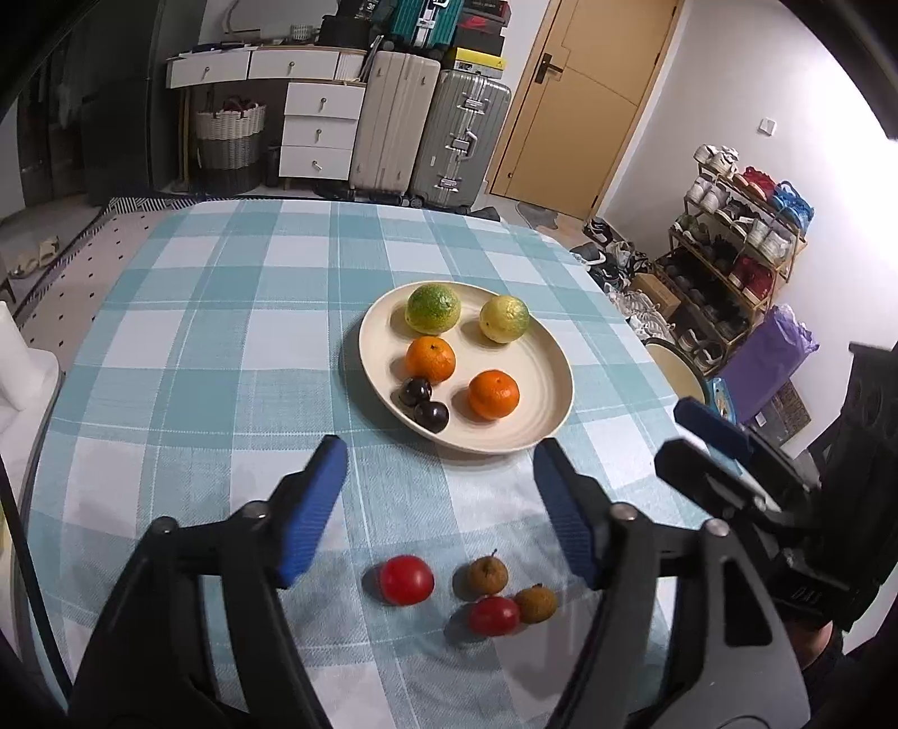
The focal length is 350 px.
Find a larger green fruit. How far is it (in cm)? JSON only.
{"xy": [431, 307], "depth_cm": 34.2}
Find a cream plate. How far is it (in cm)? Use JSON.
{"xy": [534, 360], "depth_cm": 38.7}
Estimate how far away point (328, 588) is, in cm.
18.4
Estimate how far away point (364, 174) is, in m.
1.60
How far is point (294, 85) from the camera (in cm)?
113.5
